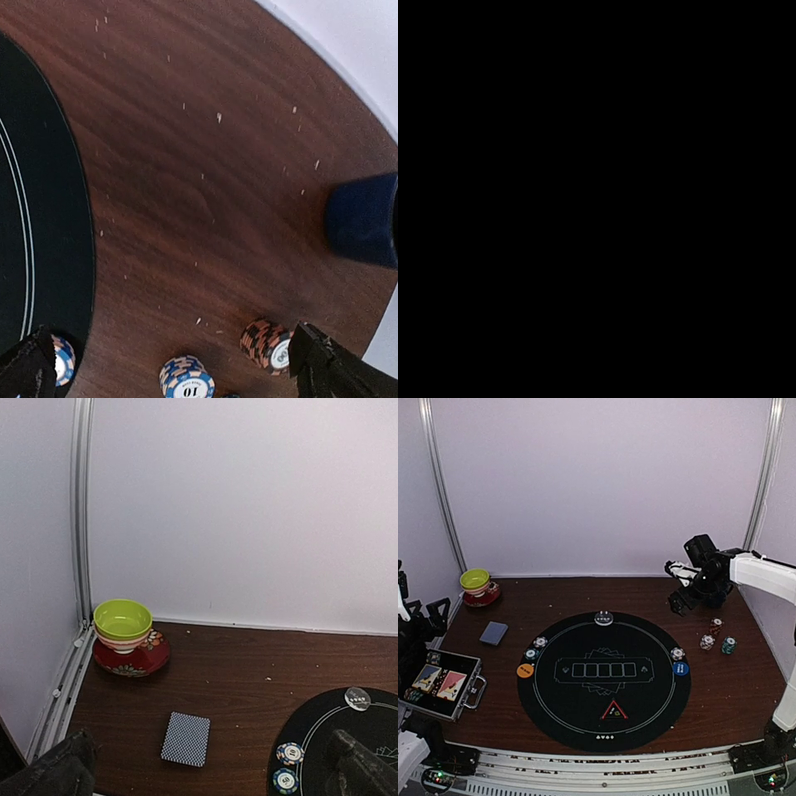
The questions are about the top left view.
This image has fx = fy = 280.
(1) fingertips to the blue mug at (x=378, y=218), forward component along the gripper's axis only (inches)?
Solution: 3.8 inches
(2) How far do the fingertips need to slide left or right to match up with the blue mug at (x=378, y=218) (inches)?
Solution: right by 6.4 inches
